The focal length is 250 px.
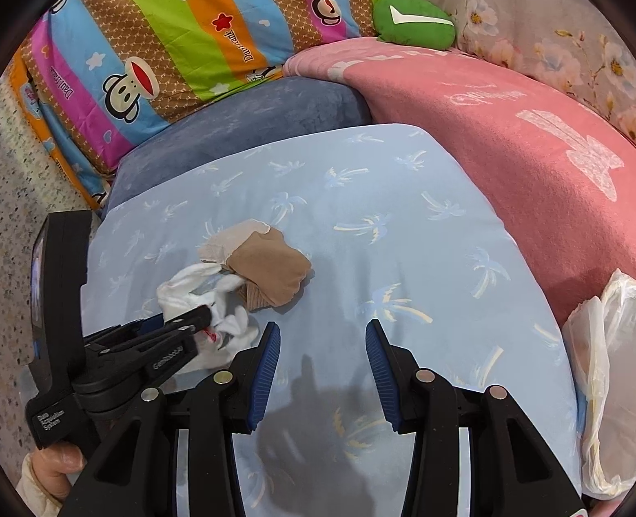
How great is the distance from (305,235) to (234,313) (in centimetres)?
10.1

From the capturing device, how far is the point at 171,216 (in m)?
0.322

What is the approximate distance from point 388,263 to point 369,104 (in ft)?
1.704

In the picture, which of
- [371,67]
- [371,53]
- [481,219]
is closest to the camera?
[481,219]

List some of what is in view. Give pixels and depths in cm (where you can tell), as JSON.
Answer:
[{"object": "light blue pillow", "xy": [362, 238], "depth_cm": 23.2}, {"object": "striped cartoon-monkey quilt", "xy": [157, 55]}, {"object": "grey-blue cushion", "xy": [248, 116], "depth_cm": 54.5}, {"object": "pink blanket", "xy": [504, 149], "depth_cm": 26.4}]

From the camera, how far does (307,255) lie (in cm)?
23.1

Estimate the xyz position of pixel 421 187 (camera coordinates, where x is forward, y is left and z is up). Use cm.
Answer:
(25.9, -11.5, 8.0)

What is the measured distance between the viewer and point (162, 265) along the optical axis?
265 millimetres

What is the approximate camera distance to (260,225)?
0.750 ft

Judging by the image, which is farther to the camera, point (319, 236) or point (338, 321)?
point (319, 236)

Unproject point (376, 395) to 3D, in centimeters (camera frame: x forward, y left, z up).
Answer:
(14.9, -3.9, -9.2)

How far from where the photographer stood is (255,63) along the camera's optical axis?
2.217ft

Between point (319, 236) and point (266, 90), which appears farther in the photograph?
point (266, 90)

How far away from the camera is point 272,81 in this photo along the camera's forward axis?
748mm

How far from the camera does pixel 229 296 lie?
0.202m

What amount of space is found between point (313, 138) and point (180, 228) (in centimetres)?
23.7

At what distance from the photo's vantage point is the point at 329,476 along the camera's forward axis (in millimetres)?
120

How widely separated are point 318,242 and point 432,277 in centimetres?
10.8
